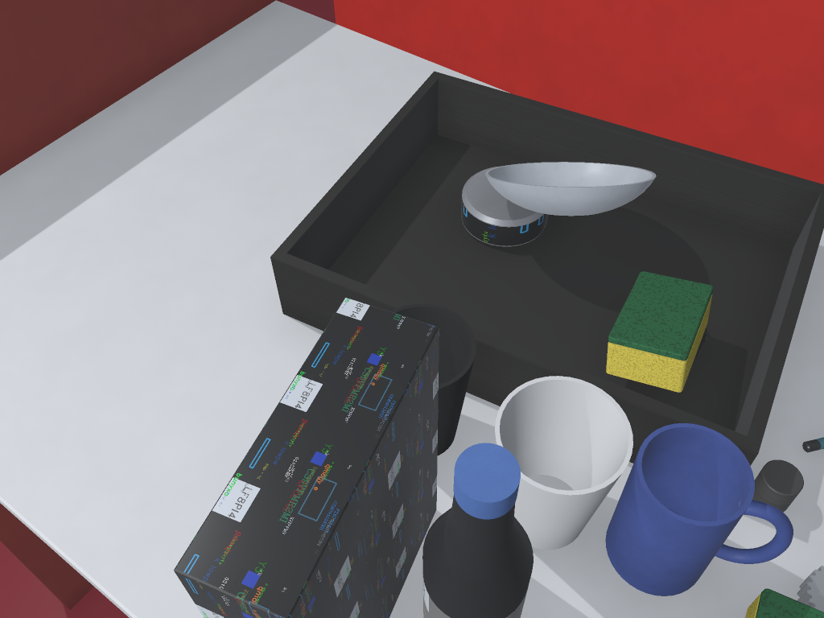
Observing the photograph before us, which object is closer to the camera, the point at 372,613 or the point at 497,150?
the point at 372,613

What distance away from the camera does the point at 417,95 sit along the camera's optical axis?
31.62 inches

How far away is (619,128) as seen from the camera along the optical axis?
0.763m

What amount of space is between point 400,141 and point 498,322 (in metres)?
0.218

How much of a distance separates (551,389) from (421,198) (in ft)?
1.084

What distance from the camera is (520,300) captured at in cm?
72.1

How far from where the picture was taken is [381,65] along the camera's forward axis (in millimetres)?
969

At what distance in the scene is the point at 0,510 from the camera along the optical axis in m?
1.080

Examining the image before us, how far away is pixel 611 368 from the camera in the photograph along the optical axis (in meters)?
0.630

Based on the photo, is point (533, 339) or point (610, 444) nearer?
point (610, 444)

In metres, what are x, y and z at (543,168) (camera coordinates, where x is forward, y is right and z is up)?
(0.774, 0.128, 0.137)

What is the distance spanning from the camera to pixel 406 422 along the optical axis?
42.1cm

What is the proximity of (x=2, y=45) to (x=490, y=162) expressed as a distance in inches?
19.84

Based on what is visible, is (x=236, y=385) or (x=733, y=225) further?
(x=733, y=225)

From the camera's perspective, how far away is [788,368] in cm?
67.2

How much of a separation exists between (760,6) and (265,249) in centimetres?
57.0

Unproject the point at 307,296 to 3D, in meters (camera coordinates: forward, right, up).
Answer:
(0.678, -0.089, 0.011)

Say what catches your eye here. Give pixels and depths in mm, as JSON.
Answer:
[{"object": "sponge", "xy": [659, 331], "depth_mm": 612}, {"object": "mug", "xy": [692, 491], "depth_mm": 557}]
